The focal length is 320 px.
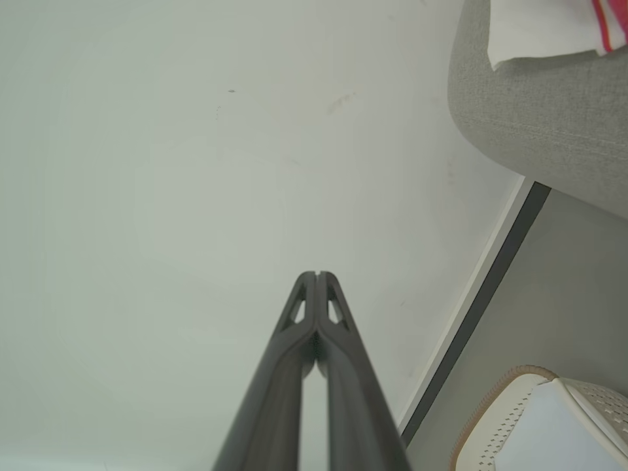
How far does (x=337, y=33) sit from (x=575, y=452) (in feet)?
2.107

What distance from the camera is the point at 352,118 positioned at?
526mm

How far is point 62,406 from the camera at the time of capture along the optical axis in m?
0.732

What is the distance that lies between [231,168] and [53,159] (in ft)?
0.934

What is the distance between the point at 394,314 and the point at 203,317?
40.6 cm

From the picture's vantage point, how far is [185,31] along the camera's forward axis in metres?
0.469

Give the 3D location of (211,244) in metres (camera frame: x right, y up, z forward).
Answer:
(-0.192, -0.017, 0.596)

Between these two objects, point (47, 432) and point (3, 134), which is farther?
point (47, 432)

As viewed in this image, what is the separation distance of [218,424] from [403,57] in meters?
0.897

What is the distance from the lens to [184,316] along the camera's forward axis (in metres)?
0.654

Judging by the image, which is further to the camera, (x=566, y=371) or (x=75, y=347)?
(x=75, y=347)

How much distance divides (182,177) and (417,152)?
401mm

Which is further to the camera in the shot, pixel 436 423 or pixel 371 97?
pixel 436 423

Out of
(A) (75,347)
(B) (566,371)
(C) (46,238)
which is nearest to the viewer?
(B) (566,371)

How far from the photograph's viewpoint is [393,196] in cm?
58.0

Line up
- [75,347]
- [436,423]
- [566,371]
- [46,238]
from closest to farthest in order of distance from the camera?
1. [566,371]
2. [46,238]
3. [75,347]
4. [436,423]

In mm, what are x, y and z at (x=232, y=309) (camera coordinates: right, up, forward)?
(-171, -154, 653)

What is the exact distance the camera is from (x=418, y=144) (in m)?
0.548

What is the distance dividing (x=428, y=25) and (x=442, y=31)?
0.024m

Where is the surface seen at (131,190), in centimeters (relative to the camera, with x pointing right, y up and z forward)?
(-31.1, 7.6, 55.0)

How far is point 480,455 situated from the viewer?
1.575 ft

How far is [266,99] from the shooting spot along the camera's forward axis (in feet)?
1.669

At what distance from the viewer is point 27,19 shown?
0.447 m
